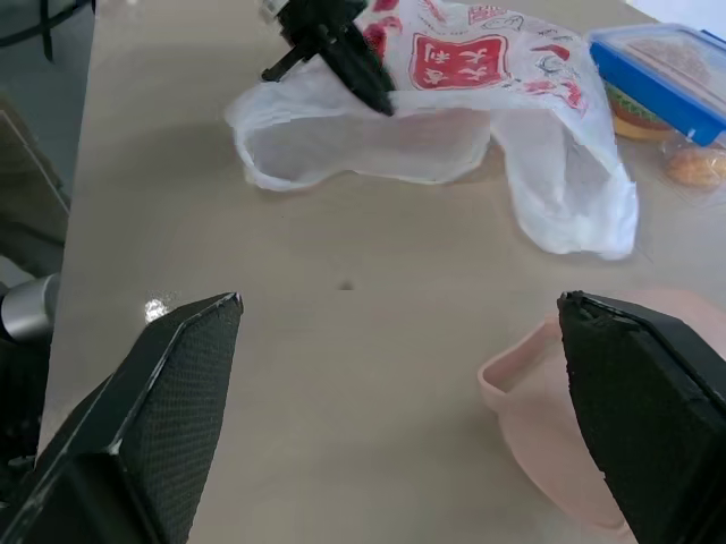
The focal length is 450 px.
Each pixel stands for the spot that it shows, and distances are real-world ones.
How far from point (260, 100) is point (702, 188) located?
0.370m

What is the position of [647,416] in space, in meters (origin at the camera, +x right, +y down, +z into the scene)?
(0.044, 0.022, 0.068)

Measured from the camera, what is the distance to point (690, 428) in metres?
0.059

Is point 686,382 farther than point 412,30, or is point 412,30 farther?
point 412,30

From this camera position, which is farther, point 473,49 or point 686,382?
point 473,49

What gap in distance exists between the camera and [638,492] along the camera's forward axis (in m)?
0.070

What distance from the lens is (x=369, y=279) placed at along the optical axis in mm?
291

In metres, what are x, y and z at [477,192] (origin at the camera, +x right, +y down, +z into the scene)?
(0.095, -0.064, 0.356)

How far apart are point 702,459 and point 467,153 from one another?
1.099 ft

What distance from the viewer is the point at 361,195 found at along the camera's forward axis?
34.7cm

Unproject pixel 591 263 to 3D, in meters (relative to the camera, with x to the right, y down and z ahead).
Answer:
(0.161, -0.006, 0.307)

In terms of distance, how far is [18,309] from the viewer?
1.403 ft

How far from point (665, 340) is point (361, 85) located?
29.7cm

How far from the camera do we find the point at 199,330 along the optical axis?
0.254 ft

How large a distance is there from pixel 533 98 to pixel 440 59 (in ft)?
0.296

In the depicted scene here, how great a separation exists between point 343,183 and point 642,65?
0.896 ft

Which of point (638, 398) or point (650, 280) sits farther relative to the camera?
point (650, 280)

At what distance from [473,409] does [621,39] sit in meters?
0.388

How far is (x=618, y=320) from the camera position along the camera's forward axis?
7.7 centimetres

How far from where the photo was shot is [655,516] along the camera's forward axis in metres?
0.066

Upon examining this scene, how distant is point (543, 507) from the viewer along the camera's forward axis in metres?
0.194
